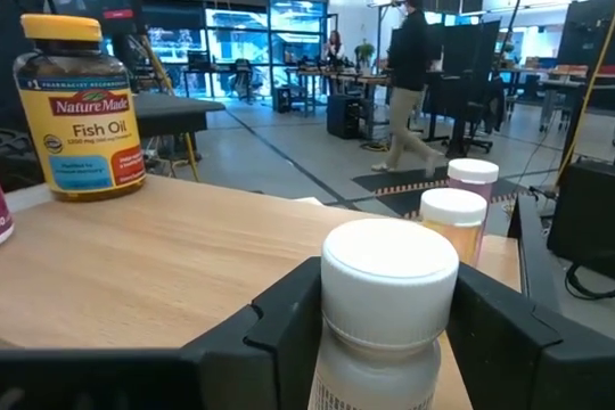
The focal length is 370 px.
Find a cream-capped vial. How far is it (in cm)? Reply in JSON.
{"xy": [454, 222], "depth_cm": 15.0}
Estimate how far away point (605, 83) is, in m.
2.318
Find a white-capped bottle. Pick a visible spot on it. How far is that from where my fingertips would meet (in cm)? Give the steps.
Where the fingertips would meet: pixel (386, 268), depth: about 10.9 cm
White-capped bottle: pixel (380, 313), depth: about 7.8 cm
Ahead = object depth - fingertip depth = 7.8 - 10.9 = -3.1 cm
Right of the fingertips: about -0.4 cm
Down from the fingertips: about 0.5 cm
Total distance = sqrt(ahead^2 + right^2 + down^2) = sqrt((-3.1)^2 + (-0.4)^2 + 0.5^2) = 3.2 cm
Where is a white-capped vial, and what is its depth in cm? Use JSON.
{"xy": [473, 178], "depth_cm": 19.3}
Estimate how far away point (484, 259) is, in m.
0.228
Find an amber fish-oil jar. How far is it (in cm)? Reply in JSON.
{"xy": [82, 108], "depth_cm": 27.0}
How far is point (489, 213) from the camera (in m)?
2.745
